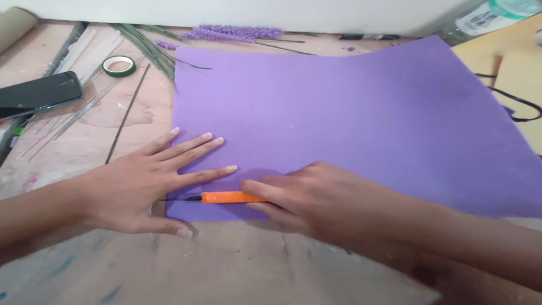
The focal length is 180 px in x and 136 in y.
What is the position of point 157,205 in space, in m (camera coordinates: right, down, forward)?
(-0.129, 0.087, 0.192)

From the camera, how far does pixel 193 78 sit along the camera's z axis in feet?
0.861

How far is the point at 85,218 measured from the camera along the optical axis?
0.122m

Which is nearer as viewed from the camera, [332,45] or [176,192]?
[176,192]

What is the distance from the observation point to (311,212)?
186 mm

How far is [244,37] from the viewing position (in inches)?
13.35

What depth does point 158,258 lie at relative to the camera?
0.576 ft

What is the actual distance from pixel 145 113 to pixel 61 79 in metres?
0.148

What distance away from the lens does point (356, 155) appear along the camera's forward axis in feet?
1.040

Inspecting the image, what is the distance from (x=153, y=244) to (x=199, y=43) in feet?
1.428

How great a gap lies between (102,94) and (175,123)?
0.457ft

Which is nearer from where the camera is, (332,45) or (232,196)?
(232,196)

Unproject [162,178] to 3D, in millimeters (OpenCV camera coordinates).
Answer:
(-113, 39, 174)

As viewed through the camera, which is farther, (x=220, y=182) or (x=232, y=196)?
(x=220, y=182)

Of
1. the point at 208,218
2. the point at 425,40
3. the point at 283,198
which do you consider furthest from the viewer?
the point at 425,40

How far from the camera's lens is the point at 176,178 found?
18.5 cm

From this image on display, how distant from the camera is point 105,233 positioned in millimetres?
158

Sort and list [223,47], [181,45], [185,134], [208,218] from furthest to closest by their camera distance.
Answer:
[223,47] → [181,45] → [185,134] → [208,218]

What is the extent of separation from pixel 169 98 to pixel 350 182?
0.859ft

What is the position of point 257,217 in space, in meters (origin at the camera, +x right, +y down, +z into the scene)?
(-0.018, 0.101, 0.235)

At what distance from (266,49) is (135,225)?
433mm

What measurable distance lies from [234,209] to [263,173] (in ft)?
0.231

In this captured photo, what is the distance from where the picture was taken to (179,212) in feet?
0.650
